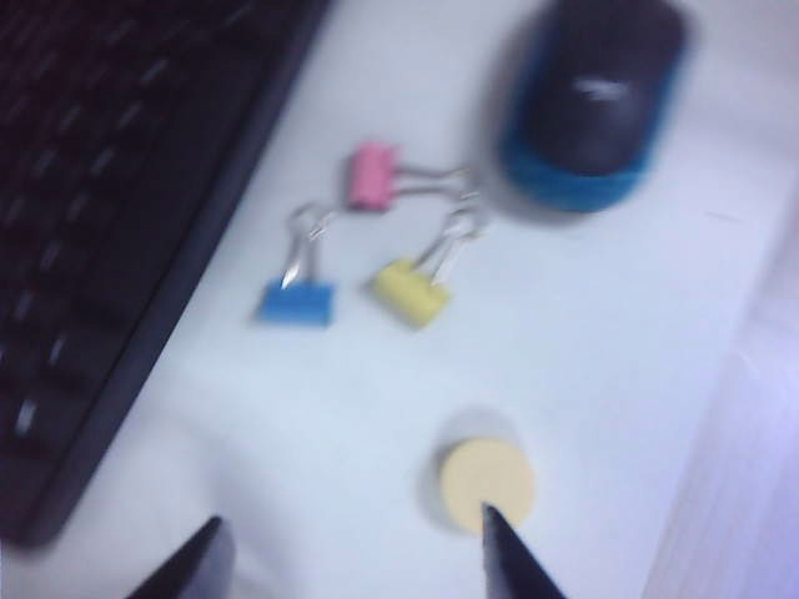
Operator: When the blue-black mouse is dragged toward the photo's centre, which side of it leads, right or left?
Robot: Left
Operator: Would pushing the pink clip at (370, 190) to the right, as seen from the camera, move it toward the blue-black mouse?
Robot: Yes
Operator: If this photo were flipped upside down, would the blue-black mouse appear above the pink clip at (370, 190)?
Robot: No
Operator: With pixel rows counted downward from the top edge, which has the larger row number, the blue clip at (295, 300) or the blue-black mouse?
Robot: The blue clip
Operator: Sorting by position in the frame with the highest in the image listed first, which of the blue clip at (295, 300) or the pink clip at (370, 190) comes first?
Robot: The pink clip
